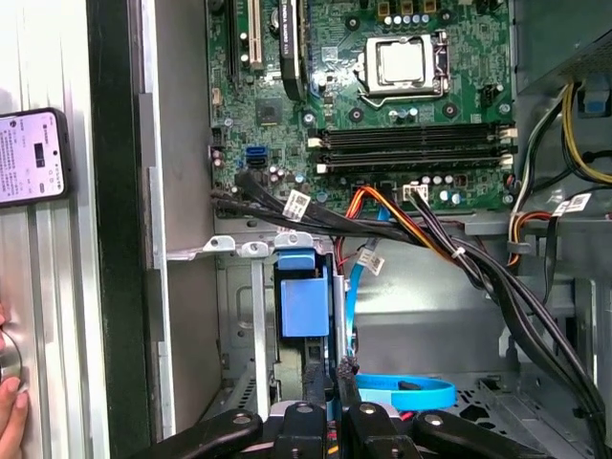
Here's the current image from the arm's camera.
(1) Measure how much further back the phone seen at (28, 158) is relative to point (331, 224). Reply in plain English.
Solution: Depth-wise, the phone seen at (28, 158) exceeds point (331, 224) by 8.1 cm.
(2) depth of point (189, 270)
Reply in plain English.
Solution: The distance between the camera and point (189, 270) comes out to 26.4 cm.
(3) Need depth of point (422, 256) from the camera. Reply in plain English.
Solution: The distance from the camera to point (422, 256) is 32.5 cm.
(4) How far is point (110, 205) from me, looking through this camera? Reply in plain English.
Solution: In camera coordinates, point (110, 205) has a depth of 15.7 cm.
